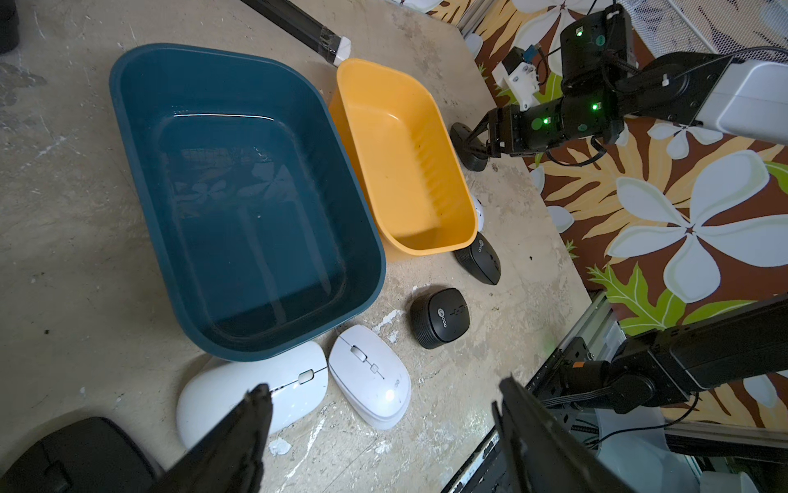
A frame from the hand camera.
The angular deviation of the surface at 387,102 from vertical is 8°.
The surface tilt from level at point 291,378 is 13°.
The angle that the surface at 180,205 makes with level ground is 1°.
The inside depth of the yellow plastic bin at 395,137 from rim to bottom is 61 mm.
